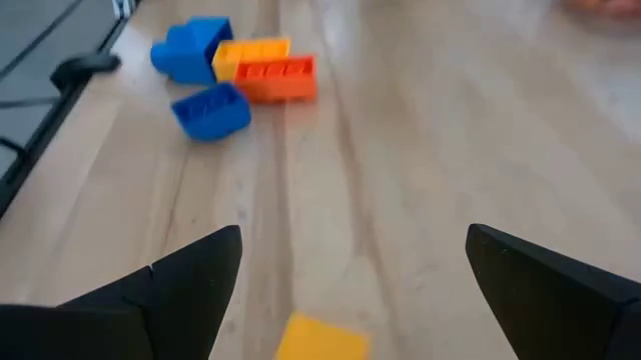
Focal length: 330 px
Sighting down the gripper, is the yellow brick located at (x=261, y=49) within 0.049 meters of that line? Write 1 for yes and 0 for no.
0

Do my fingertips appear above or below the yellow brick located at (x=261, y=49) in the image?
below

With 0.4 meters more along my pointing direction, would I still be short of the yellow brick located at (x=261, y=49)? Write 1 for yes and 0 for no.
0

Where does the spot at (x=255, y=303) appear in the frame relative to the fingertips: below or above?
below

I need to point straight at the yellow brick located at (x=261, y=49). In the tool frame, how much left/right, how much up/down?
left: 0.063 meters / up: 0.066 meters

